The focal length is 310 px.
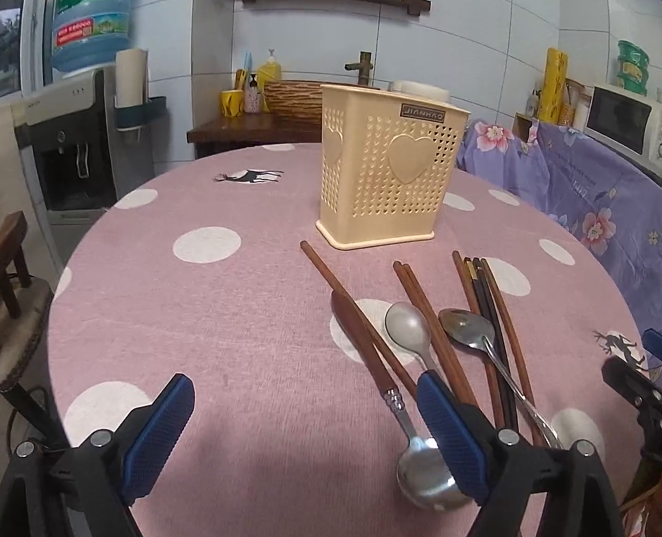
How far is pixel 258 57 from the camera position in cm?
102.2

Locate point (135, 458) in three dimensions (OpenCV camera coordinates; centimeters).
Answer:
(-5.0, 4.9, 5.5)

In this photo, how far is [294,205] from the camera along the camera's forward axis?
1.241ft

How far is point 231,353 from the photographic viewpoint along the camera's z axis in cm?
18.8

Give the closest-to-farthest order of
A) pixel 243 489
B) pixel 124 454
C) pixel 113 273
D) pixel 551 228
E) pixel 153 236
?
pixel 124 454, pixel 243 489, pixel 113 273, pixel 153 236, pixel 551 228

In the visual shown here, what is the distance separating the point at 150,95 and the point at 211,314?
949 millimetres

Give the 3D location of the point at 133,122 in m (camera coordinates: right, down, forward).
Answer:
(-0.507, -0.399, 0.618)

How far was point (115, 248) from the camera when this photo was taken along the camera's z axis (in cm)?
27.1

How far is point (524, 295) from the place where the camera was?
27.9 centimetres

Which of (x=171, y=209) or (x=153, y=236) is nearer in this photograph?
(x=153, y=236)

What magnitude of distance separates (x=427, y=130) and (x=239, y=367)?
25.4cm

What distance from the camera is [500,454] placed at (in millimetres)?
62

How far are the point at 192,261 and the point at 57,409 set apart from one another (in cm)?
17.9

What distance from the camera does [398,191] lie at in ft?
0.953

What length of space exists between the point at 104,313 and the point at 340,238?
0.228m

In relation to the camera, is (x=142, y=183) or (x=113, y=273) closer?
(x=113, y=273)

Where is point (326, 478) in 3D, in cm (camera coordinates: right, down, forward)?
(0.0, 10.6, 12.9)

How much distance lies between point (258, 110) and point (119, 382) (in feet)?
3.732

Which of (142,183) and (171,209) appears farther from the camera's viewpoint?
(142,183)

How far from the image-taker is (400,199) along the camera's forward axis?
0.296m

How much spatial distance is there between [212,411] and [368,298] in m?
0.149

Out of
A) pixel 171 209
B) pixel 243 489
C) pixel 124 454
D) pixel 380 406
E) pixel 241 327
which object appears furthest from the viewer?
pixel 171 209

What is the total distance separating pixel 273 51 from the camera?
994 mm
